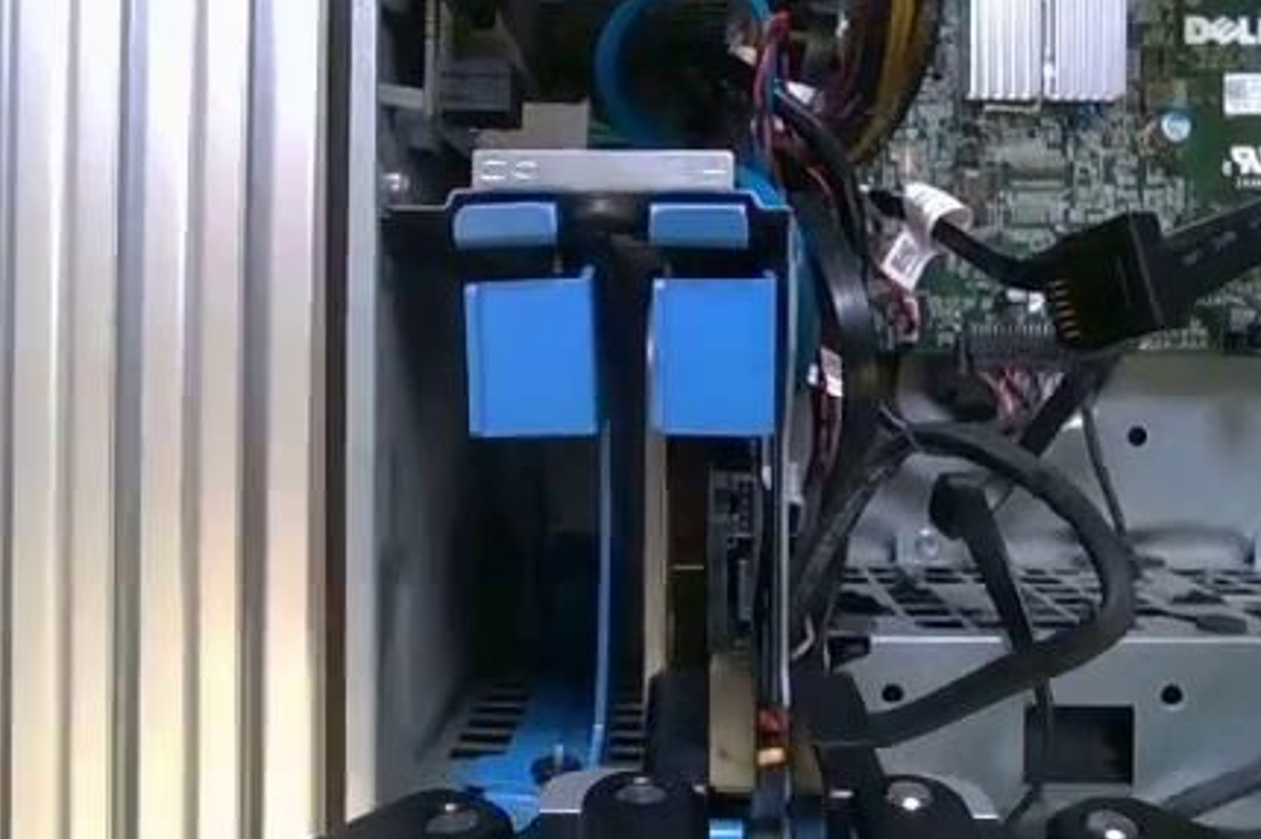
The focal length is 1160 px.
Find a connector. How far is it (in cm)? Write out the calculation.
Pixel: (1115, 283)
Endpoints: (1050, 300), (1174, 264)
Apparent span = √((1174 − 1050)² + (300 − 264)²) = 129 px
Actual span ≈ 1.4 cm
Distance = focal length × actual span / apparent span = 1160 × 1.4 / 129 = 12.6 cm
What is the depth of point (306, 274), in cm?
35.2
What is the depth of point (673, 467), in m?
0.199
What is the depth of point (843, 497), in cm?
22.3
